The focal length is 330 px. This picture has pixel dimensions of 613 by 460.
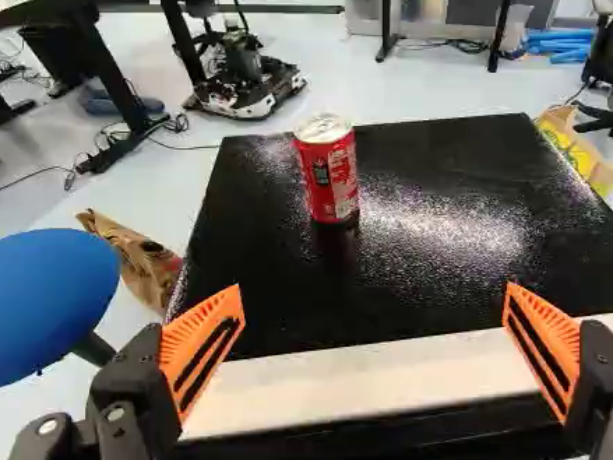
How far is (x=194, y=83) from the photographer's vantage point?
2.339m

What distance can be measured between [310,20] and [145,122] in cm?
223.4

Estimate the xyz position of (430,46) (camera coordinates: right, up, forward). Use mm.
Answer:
(1066, 1583, 2688)

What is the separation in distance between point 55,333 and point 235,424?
0.514m

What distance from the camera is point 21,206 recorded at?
6.166ft

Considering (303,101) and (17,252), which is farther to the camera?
(303,101)

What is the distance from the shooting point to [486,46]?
2.517 meters

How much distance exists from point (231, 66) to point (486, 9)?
2.053 m

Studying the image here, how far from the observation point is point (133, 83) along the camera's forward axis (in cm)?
273.6

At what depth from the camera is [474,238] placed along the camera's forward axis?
0.323 meters

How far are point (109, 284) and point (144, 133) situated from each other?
1664 mm

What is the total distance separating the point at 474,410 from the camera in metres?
0.228

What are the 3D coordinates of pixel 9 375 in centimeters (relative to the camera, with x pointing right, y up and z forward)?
(-45.8, -22.6, 60.8)

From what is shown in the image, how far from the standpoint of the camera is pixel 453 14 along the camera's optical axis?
2.534 m

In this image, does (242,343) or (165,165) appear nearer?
(242,343)

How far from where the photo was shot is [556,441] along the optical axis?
0.696 ft

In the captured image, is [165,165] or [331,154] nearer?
[331,154]

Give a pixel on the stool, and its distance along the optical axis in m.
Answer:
[23,304], 0.634 m

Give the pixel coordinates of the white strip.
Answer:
(369, 383)
